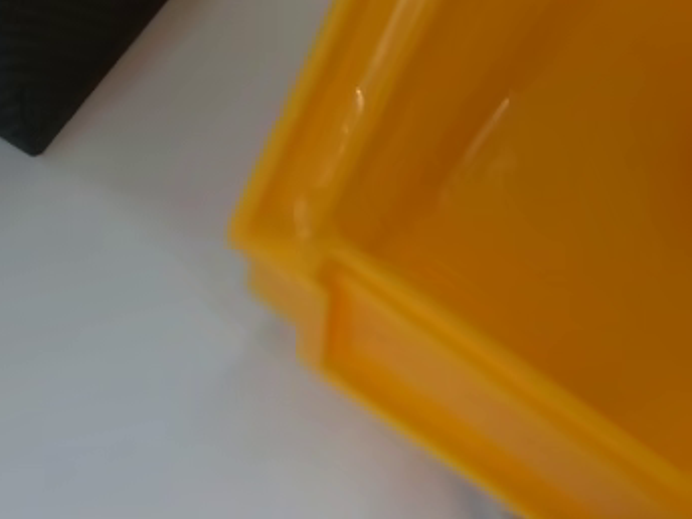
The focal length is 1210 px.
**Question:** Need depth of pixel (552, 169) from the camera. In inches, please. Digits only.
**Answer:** 9.7

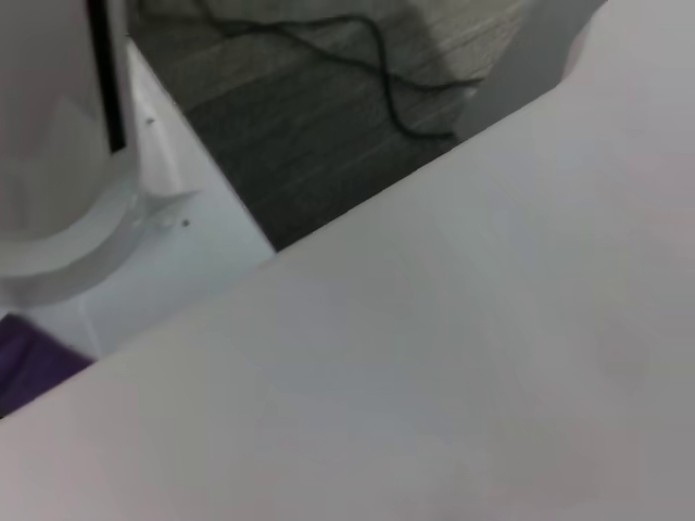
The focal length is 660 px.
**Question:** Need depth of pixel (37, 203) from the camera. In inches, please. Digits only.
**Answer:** 24.5

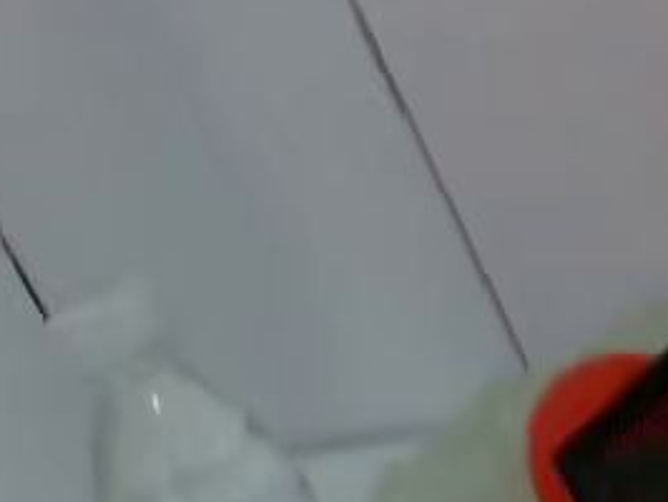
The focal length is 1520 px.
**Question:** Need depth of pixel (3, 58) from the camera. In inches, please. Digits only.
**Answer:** 36.2

